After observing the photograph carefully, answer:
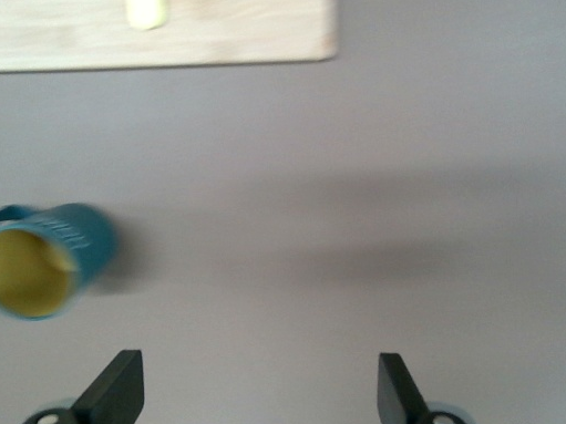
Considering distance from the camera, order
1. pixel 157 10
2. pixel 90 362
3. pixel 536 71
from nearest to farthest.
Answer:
pixel 157 10, pixel 536 71, pixel 90 362

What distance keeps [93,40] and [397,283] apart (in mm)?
380

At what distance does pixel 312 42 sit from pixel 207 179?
0.164 meters

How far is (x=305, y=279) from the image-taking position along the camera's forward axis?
45.2cm

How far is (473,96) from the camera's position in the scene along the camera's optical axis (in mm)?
408

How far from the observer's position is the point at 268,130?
414mm

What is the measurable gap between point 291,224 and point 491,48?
10.05 inches

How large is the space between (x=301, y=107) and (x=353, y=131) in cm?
5.5

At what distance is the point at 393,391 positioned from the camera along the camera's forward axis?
125 mm

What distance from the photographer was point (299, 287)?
454 mm

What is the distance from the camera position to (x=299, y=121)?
0.413 metres

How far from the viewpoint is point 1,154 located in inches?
16.48

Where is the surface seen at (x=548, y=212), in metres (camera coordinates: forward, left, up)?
(0.437, -0.277, 0.000)

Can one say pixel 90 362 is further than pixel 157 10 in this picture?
Yes

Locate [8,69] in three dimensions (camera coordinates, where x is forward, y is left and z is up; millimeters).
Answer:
(395, 253, 132)

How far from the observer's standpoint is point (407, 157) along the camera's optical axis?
422 millimetres

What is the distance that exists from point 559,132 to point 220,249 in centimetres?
36.1

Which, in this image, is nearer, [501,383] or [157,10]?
[157,10]

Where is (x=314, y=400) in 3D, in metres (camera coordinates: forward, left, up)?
(0.488, -0.036, -0.215)

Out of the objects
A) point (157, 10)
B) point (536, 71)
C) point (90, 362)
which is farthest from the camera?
point (90, 362)

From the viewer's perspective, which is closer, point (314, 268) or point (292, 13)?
point (292, 13)

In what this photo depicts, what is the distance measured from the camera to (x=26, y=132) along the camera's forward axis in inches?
16.28

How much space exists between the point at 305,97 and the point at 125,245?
23.4 centimetres
